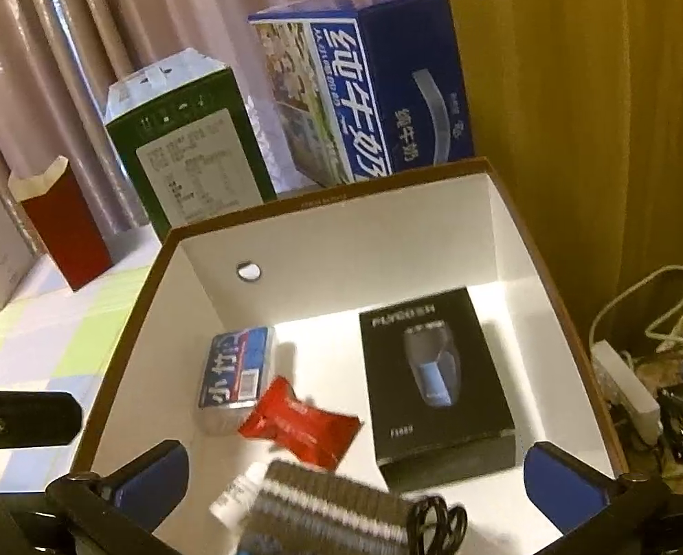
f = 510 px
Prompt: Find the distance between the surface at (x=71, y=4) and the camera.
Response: 116.6 cm

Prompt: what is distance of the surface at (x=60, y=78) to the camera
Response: 130.9 cm

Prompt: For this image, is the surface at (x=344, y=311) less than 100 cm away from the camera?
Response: yes

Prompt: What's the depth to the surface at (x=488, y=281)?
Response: 41.5 cm

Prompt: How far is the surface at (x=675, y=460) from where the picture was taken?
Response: 54.4 cm

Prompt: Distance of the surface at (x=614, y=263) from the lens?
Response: 70.7 cm

